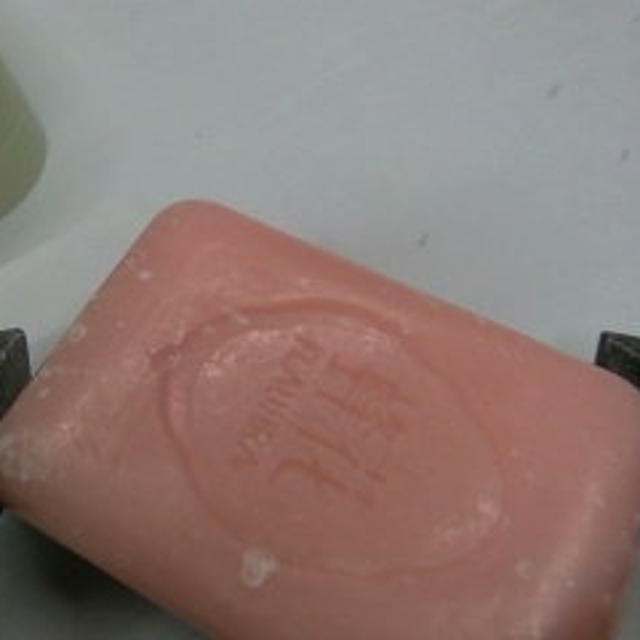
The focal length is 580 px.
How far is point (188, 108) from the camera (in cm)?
13.4
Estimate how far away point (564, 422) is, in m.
0.065
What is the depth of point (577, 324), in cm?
10.8
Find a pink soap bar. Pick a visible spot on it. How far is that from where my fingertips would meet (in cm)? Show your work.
Where the fingertips would meet: pixel (297, 358), depth: about 11.4 cm
Pink soap bar: pixel (332, 462), depth: about 6.3 cm
Ahead = object depth - fingertip depth = 6.3 - 11.4 = -5.1 cm
Right of the fingertips: about 0.0 cm
Down from the fingertips: about 0.8 cm
Straight-line distance = sqrt(ahead^2 + right^2 + down^2) = sqrt((-5.1)^2 + 0.0^2 + 0.8^2) = 5.2 cm
